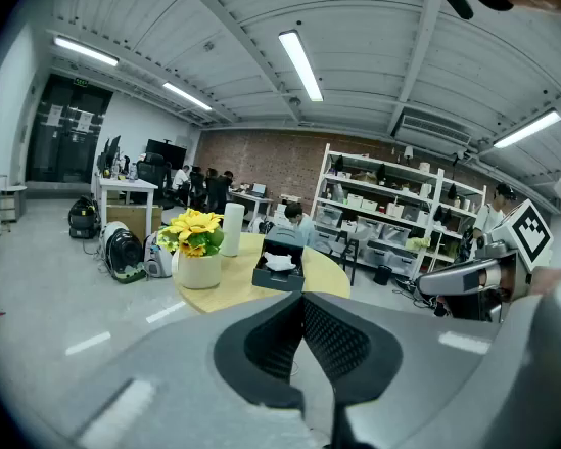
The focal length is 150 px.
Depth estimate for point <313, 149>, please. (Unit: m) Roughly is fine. 3.1 metres
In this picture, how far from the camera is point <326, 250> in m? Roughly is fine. 2.5 metres
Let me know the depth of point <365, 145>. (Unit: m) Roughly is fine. 2.7 metres
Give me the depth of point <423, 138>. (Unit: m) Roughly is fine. 1.8 metres
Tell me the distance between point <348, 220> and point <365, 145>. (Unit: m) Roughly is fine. 1.7 metres
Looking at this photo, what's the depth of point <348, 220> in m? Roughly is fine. 2.6 metres
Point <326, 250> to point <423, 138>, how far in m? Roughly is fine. 2.6 metres
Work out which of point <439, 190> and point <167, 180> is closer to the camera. Point <439, 190>
